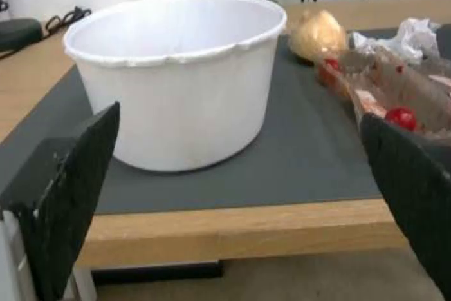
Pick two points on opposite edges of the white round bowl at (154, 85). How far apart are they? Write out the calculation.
Real size ≈ 17.7 cm
Edges: (87, 95), (272, 69)
Apparent size = √((272 - 87)² + (95 - 69)²) = 187 px
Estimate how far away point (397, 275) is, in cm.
117.9
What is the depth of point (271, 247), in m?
0.27
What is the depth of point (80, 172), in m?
0.10
